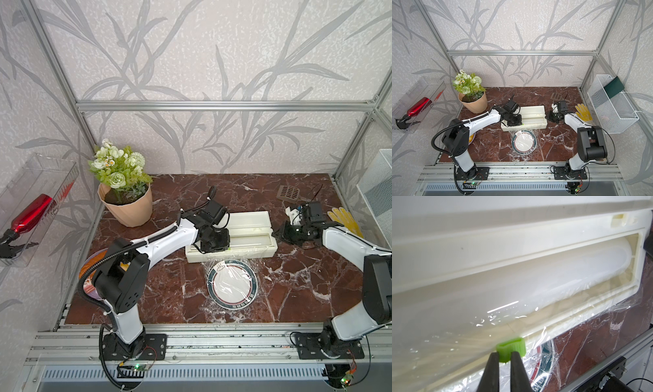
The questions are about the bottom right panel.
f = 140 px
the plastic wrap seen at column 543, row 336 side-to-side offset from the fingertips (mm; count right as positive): +32
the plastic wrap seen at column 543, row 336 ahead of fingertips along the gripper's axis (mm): 20
